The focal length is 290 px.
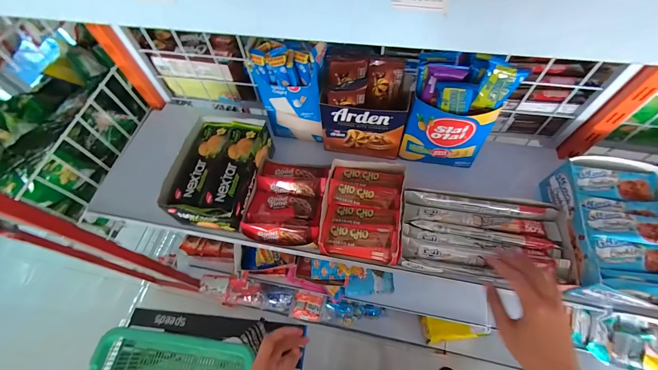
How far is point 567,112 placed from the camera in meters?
0.502

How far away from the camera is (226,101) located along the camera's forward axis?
0.649 metres

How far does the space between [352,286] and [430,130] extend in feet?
1.592

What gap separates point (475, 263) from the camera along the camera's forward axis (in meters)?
0.416

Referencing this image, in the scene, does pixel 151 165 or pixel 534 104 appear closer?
pixel 534 104

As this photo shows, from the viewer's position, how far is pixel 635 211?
1.351 ft

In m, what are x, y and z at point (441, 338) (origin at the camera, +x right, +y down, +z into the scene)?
(0.388, 0.530, 0.991)

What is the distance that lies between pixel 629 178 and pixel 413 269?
351 millimetres

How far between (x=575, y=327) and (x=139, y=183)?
108.9 centimetres

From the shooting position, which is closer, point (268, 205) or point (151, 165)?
point (268, 205)

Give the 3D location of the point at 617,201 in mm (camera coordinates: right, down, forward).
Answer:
(421, 24, 420)

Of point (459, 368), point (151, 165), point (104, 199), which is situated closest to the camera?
point (104, 199)

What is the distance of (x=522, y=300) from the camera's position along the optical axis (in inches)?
13.25

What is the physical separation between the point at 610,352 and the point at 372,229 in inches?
28.12

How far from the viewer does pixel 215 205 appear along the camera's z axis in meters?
0.454

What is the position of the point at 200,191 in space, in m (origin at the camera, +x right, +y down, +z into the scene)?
(-0.210, 0.010, 0.473)

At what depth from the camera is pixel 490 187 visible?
0.665 m

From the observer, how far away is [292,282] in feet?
2.613

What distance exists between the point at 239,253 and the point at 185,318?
35.2 centimetres

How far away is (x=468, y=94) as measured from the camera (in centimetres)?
39.0

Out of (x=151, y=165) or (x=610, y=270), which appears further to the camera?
(x=151, y=165)

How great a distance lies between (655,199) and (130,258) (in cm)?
102.5

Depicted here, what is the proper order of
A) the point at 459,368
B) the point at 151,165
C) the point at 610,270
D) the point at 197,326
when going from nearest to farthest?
1. the point at 610,270
2. the point at 151,165
3. the point at 197,326
4. the point at 459,368
